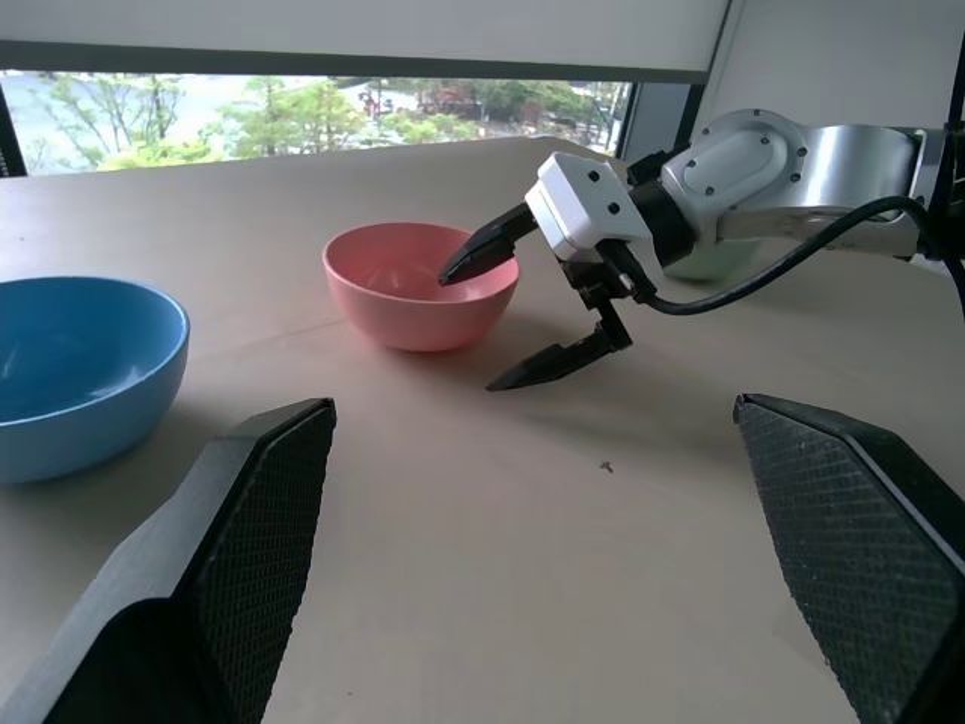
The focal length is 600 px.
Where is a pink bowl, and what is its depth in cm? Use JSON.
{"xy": [383, 267], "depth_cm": 43.4}
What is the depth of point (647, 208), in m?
0.324
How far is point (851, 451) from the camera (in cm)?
7.3
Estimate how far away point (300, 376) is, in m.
0.353
